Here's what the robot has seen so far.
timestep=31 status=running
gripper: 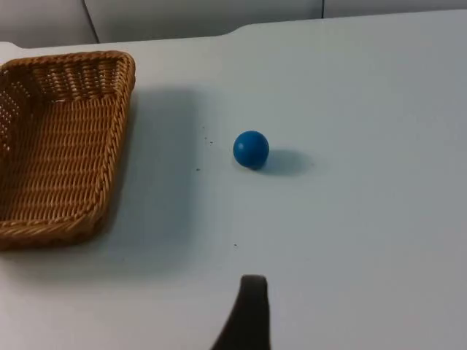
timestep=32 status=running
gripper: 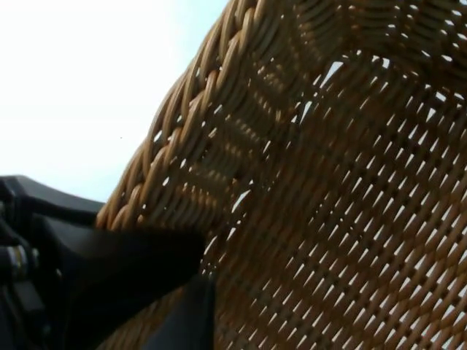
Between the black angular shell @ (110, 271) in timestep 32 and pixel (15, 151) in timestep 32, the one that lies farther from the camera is pixel (15, 151) in timestep 32.
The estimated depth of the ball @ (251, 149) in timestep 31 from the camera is 50.8 cm.
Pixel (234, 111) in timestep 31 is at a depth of 60.8 cm.
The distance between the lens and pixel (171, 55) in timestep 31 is 71.7 cm.
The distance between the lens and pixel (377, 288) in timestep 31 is 41.8 cm.
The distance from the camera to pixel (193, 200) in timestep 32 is 18.7 cm.
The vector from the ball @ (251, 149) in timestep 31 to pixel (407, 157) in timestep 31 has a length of 18.3 cm.
